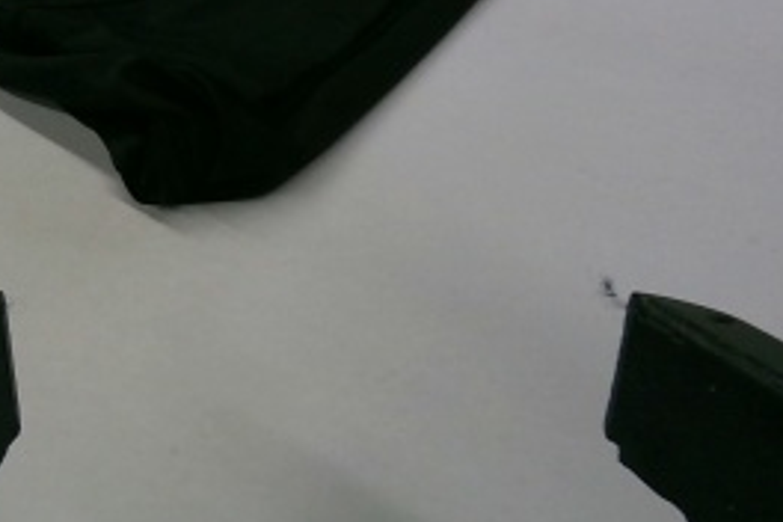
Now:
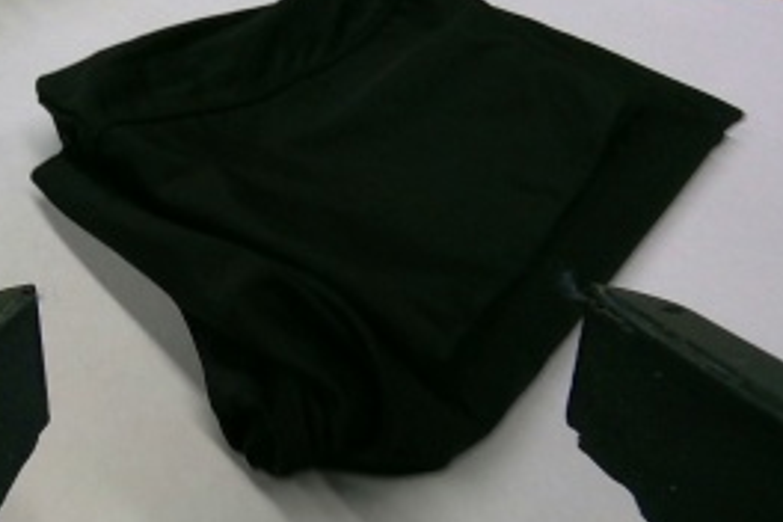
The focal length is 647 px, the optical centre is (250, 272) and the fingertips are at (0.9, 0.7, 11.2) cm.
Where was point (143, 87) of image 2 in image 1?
out of view
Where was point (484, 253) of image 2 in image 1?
[306, 56]
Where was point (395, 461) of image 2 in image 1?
[240, 169]
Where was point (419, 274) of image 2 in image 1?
[255, 67]
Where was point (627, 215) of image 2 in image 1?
[416, 32]
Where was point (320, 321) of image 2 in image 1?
[177, 84]
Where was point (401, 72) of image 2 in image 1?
out of view
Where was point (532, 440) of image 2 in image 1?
[347, 165]
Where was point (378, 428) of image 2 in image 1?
[220, 141]
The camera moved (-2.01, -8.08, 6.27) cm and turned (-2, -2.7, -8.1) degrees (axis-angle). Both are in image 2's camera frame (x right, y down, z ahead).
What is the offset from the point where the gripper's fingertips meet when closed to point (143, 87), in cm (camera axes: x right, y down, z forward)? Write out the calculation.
Match in image 1: out of view, so can't triangulate
Estimated depth ≈ 22.2 cm
Right of the camera = (x - centre x) × depth / focal length = (143 - 250) × 22.2 / 647 = -3.7 cm
Down from the camera = (y - centre y) × depth / focal length = (87 - 272) × 22.2 / 647 = -6.3 cm
Offset = (right, down, depth) - fingertips = (-3.7, -6.3, 22.2) - (0.9, 0.7, 11.2) = (-4.6, -7.0, 11.0) cm
Is that point where the fingertips would close? no
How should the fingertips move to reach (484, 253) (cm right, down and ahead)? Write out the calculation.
Match in image 1: (306, 56)
Lens distortion: small
With the camera's turn undone = (306, 56) rotated by (2, 2.7, 8.1) degrees = (370, 42)
Shift in y = 42 - 253 = -211 px
Pixels from centre = 42 - 272 = -230 px
Depth = (focal length × move down - pixels from centre × move ahead) / shift = (647 × (-8.08) - (-230) × 6.27) / (-211) = (-5227.76 - (-1442.1)) / (-211) = -3785.66 / (-211) = 17.9 cm
Right of the camera = (x - centre x) × depth / focal length = (484 - 250) × 17.9 / 647 = 6.5 cm
Down from the camera = (y - centre y) × depth / focal length = (253 - 272) × 17.9 / 647 = -0.5 cm
Offset = (right, down, depth) - fingertips = (6.5, -0.5, 17.9) - (0.9, 0.7, 11.2) = (5.6, -1.2, 6.7) cm
Is that point where the fingertips would close? no
